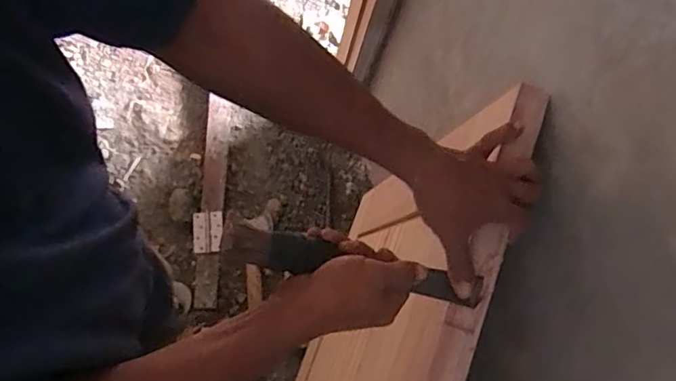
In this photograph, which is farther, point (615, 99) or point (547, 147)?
point (547, 147)

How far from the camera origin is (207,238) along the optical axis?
1.364 metres

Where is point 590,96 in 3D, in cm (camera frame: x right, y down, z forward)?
(23.4, -8.7, 49.3)

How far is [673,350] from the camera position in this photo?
0.431 meters

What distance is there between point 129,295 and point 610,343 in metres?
0.445

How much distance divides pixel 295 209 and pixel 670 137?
110.2 cm

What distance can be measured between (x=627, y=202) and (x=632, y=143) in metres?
0.051

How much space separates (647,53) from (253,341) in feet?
1.262

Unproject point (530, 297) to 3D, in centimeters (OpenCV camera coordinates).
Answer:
(22.8, 12.7, 63.5)

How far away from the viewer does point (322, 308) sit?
1.428 ft

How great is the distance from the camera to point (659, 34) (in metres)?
0.407

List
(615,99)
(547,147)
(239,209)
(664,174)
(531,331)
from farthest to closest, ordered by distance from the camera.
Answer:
(239,209) > (531,331) > (547,147) > (615,99) > (664,174)

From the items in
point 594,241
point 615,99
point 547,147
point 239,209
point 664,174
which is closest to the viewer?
point 664,174

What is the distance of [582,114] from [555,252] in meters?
0.156

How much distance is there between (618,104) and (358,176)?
102.6 centimetres

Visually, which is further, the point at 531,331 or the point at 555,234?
the point at 531,331

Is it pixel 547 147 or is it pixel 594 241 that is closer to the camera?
pixel 594 241

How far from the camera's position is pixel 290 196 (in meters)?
1.450

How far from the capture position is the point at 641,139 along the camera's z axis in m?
0.441

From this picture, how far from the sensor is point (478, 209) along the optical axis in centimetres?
48.7

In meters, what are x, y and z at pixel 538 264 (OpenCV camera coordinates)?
(0.231, 0.085, 0.615)

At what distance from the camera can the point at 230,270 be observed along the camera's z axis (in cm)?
135.3

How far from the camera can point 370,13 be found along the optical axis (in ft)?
3.234
